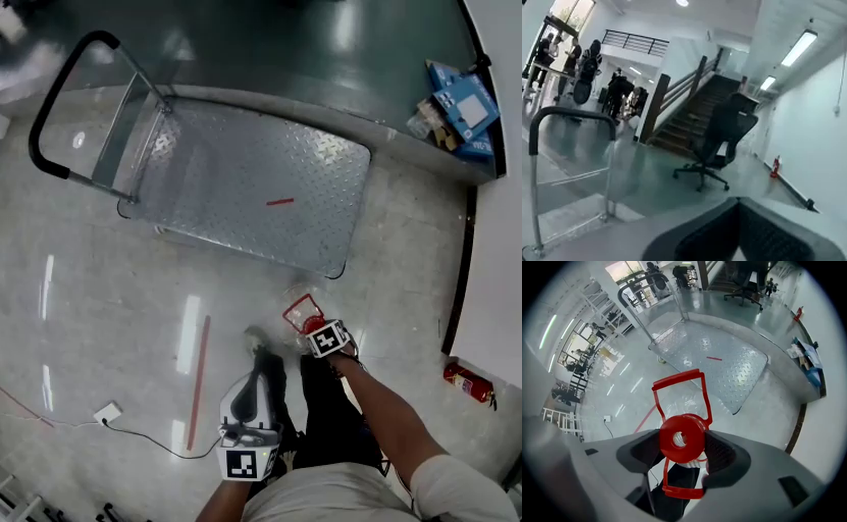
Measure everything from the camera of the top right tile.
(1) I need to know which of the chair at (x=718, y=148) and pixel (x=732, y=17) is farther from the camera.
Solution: pixel (x=732, y=17)
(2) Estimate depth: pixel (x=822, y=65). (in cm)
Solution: 203.7
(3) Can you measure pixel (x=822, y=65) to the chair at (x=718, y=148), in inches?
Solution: 90.2
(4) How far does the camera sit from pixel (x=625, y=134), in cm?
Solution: 341.4
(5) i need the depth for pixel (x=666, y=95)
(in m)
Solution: 3.345
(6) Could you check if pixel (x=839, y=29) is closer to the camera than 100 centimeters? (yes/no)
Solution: no
